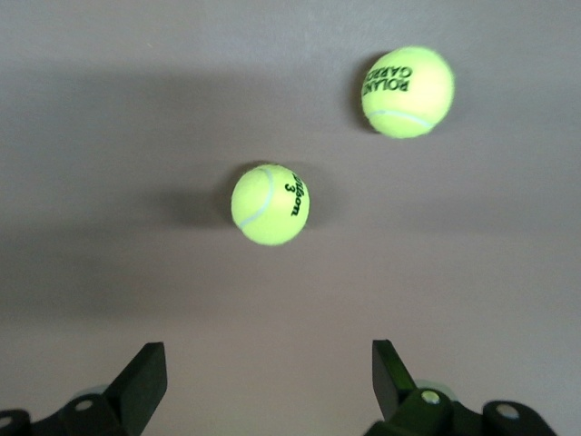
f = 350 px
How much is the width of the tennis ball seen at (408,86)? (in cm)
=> Roughly 6.7 centimetres.
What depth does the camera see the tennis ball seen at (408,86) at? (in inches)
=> Roughly 9.7 inches.
